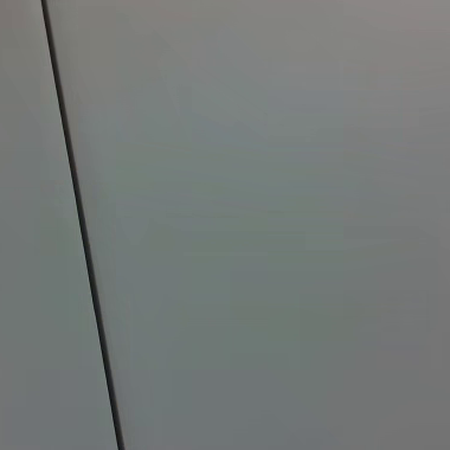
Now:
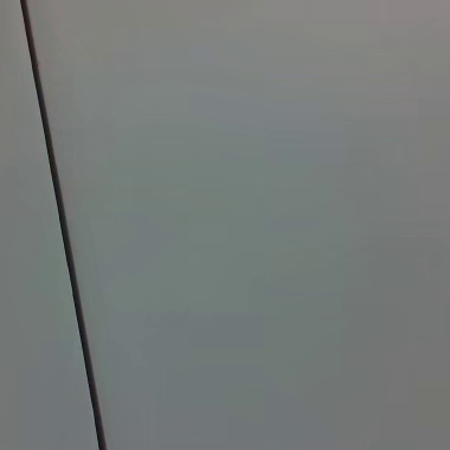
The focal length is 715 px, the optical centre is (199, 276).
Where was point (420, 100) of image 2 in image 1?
[437, 154]
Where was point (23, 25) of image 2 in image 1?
[54, 85]
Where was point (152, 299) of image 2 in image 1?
[177, 348]
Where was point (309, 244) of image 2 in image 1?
[330, 294]
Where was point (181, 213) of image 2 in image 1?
[205, 264]
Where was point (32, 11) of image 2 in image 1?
[63, 72]
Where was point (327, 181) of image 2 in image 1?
[347, 233]
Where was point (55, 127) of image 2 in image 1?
[84, 182]
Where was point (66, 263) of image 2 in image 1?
[94, 313]
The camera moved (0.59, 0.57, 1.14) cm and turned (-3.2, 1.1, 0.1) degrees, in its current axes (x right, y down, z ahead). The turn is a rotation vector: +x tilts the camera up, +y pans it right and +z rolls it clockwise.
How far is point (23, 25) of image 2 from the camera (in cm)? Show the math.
In image 1: (54, 85)
Lens distortion: small
Without the rotation = (54, 85) rotated by (3.2, -1.1, -0.1) degrees = (37, 41)
Disparity in y = 41 - 25 = 16 px
Pixels from centre = 41 - 276 = -235 px
Depth = (focal length · move down - pixels from centre · move ahead) / disparity = (715 · 0.57 - (-235) · 1.14) / 16 = (407.55 - (-267.9)) / 16 = 675.45 / 16 = 42.2 cm
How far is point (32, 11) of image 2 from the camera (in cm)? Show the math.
In image 1: (63, 72)
Lens distortion: small
Without the rotation = (63, 72) rotated by (3.2, -1.1, -0.1) degrees = (46, 27)
Disparity in y = 27 - 11 = 16 px
Pixels from centre = 27 - 276 = -249 px
Depth = (focal length · move down - pixels from centre · move ahead) / disparity = (715 · 0.57 - (-249) · 1.14) / 16 = (407.55 - (-283.86)) / 16 = 691.41 / 16 = 43.2 cm
